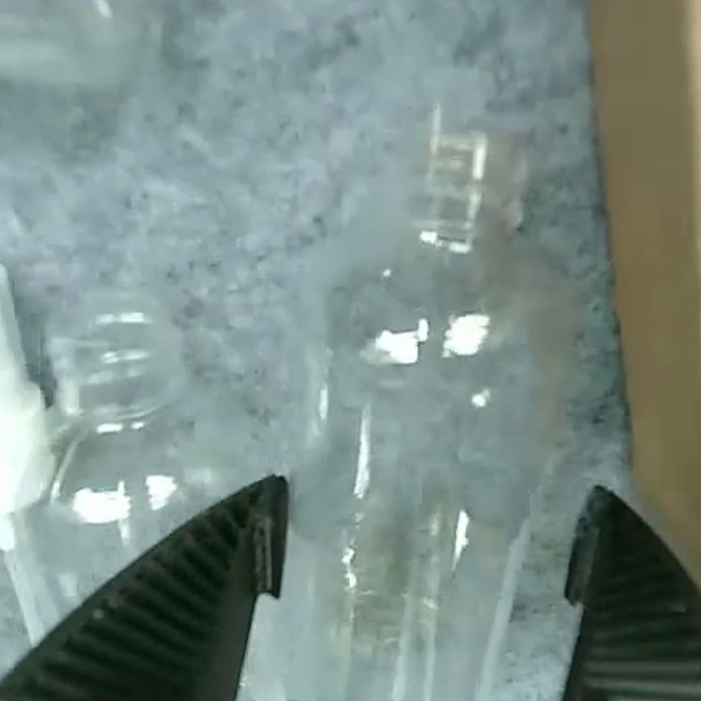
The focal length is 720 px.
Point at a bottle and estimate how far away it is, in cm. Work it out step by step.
Position in the image: (418, 484)
Endpoints: (325, 420), (544, 457)
Size in the image = √((544 − 325)² + (457 − 420)²) = 222 px
Real size ≈ 4.5 cm
Depth = focal length × real size ÷ size in the image = 720 × 4.5 ÷ 222 = 14.6 cm
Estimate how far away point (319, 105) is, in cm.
11.0
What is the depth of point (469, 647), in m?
0.175
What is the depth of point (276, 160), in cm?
11.4
